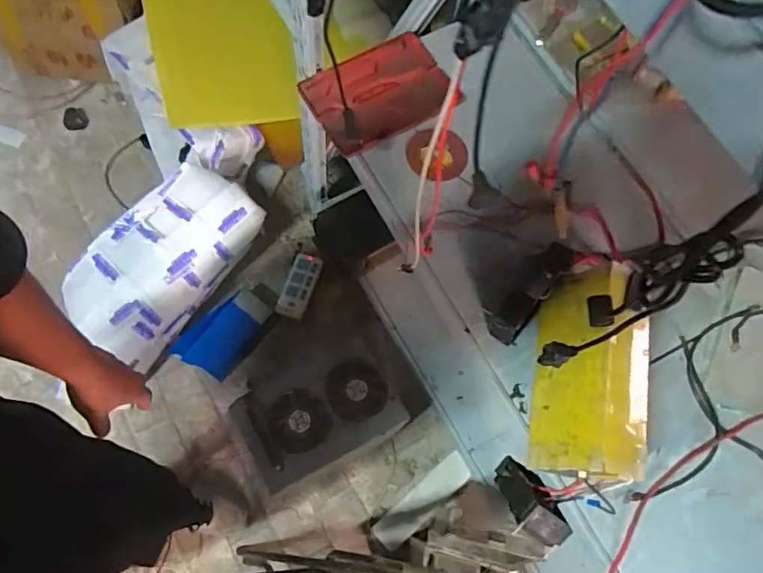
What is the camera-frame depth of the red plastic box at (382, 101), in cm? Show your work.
Edge pixels: (317, 122), (440, 67)
Real span across the view ≈ 23.6 cm
Span in pixels = sqrt((440 - 317)^2 + (122 - 67)^2) = 135 px
Focal length ≈ 550 px
Distance from the camera = focal length * real span / span in pixels = 550 * 23.6 / 135 = 96.1 cm
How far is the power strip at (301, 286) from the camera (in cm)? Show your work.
Edge pixels: (313, 254), (287, 318)
Real span across the view ≈ 18.6 cm
Span in pixels = sqrt((313 - 287)^2 + (318 - 254)^2) = 69 px
Distance from the camera = focal length * real span / span in pixels = 550 * 18.6 / 69 = 148.3 cm
